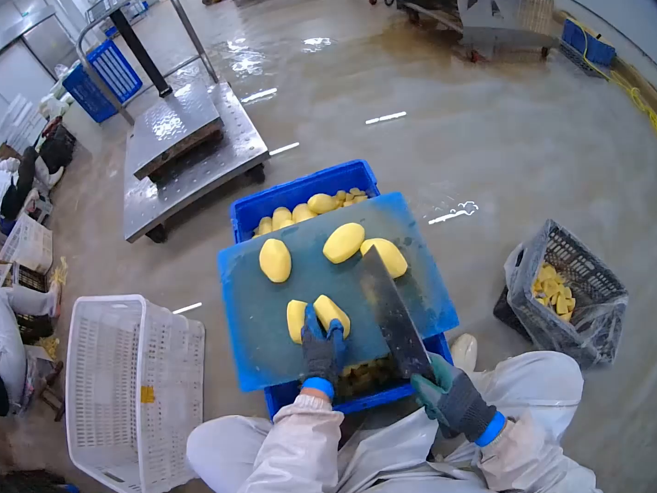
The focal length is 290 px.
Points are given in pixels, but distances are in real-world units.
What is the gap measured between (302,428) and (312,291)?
0.309 metres

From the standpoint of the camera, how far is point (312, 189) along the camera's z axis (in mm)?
798

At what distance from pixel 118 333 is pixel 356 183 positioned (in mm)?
1082

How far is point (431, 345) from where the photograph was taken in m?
0.529

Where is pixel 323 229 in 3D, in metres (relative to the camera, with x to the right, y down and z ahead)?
(-0.012, -0.040, 0.649)

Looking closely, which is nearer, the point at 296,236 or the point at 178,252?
the point at 296,236

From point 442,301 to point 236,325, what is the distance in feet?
1.469

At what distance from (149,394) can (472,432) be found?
759 millimetres

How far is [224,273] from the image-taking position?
631 mm

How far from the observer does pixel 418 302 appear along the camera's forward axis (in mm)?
543

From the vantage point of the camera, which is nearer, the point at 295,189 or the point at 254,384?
the point at 254,384

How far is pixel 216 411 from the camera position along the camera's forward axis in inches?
32.97

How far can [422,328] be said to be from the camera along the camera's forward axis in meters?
0.518

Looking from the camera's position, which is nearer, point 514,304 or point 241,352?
point 241,352

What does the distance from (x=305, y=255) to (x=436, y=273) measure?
29.0cm

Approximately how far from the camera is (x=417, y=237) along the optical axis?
619mm

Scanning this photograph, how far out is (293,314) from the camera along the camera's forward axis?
54.6 centimetres

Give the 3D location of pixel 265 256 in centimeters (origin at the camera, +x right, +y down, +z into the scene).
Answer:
(-13.3, 2.1, 59.5)

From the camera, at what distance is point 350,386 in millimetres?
738

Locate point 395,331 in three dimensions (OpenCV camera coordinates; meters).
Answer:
(0.105, 0.130, 0.419)

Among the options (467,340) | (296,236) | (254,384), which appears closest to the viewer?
(254,384)

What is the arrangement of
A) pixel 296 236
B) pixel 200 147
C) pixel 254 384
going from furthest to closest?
1. pixel 200 147
2. pixel 296 236
3. pixel 254 384

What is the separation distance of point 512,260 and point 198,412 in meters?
1.177
